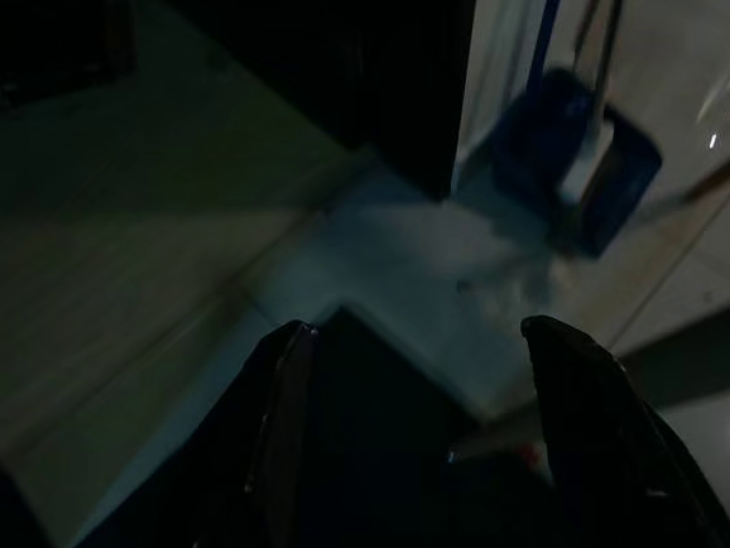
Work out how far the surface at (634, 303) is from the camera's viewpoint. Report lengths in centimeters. That's 82.7 centimeters.
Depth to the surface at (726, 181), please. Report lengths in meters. 0.908 meters or so.
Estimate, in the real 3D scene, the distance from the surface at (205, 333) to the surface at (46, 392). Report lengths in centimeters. Around 27.2 centimeters, point to point.
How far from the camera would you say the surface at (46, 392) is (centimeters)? I'd estimate 86.5 centimeters.
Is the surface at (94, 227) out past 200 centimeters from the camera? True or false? false
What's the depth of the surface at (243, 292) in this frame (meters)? That's 0.898 meters.
